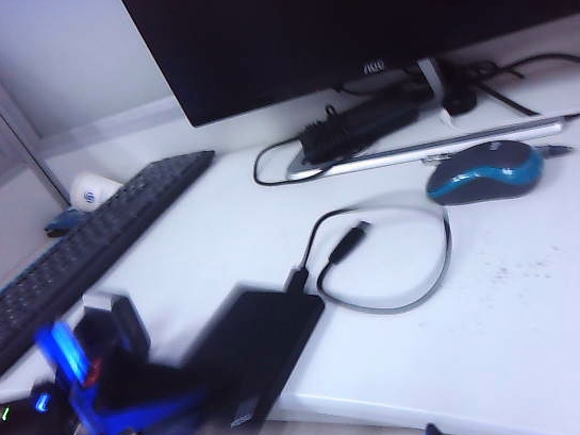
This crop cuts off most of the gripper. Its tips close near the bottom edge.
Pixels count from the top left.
how far is the hand from the portable hard drive at (259, 350) at the finger tips
Roughly is fine. Don't use digits.
Ten inches
